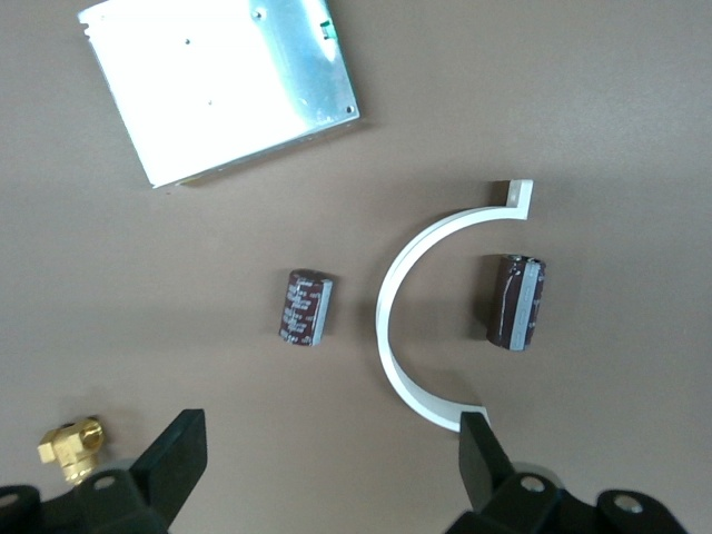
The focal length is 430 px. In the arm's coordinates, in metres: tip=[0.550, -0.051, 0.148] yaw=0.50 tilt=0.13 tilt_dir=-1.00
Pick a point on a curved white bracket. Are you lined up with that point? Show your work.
Curved white bracket: at (443, 412)
Going straight down, the gripper lands at: (343, 311)
Gap right in the image: about 0.071 m
Gap up in the image: about -0.074 m
Image right, in the arm's axes = (cos(yaw), sin(yaw)) = (cos(0.50), sin(0.50)) = (0.878, 0.479)
Image up, in the arm's axes = (-sin(yaw), cos(yaw)) = (-0.479, 0.878)
Move = gap right * image right + gap up * image up = 0.071 * (0.878, 0.479) + (-0.074) * (-0.479, 0.878) = (0.098, -0.031) m
New position = tip + move = (0.550, -0.051) + (0.098, -0.031) = (0.648, -0.082) m
Length of the move = sqrt(0.098^2 + (-0.031)^2) = 0.103 m
Lined up (within 0.02 m)? 0.103 >= 0.02, so no
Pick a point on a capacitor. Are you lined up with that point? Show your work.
Capacitor: at (520, 275)
Going straight down, the gripper lands at: (343, 311)
Gap right in the image: about 0.116 m
Gap up in the image: about 0.031 m
Image right, in the arm's axes = (cos(yaw), sin(yaw)) = (cos(0.50), sin(0.50)) = (0.878, 0.479)
Image up, in the arm's axes = (-sin(yaw), cos(yaw)) = (-0.479, 0.878)
Move = gap right * image right + gap up * image up = 0.116 * (0.878, 0.479) + 0.031 * (-0.479, 0.878) = (0.087, 0.083) m
New position = tip + move = (0.550, -0.051) + (0.087, 0.083) = (0.637, 0.032) m
Length of the move = sqrt(0.087^2 + 0.083^2) = 0.120 m
Lined up (within 0.02 m)? 0.120 >= 0.02, so no
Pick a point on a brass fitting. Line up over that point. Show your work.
Brass fitting: at (72, 445)
Going straight down, the gripper lands at: (343, 311)
Gap right in the image: about -0.204 m
Gap up in the image: about -0.094 m
Image right, in the arm's axes = (cos(yaw), sin(yaw)) = (cos(0.50), sin(0.50)) = (0.878, 0.479)
Image up, in the arm's axes = (-sin(yaw), cos(yaw)) = (-0.479, 0.878)
Move = gap right * image right + gap up * image up = -0.204 * (0.878, 0.479) + (-0.094) * (-0.479, 0.878) = (-0.134, -0.180) m
New position = tip + move = (0.550, -0.051) + (-0.134, -0.180) = (0.416, -0.231) m
Length of the move = sqrt((-0.134)^2 + (-0.180)^2) = 0.224 m
Lined up before the move (within 0.02 m)? 0.224 >= 0.02, so no
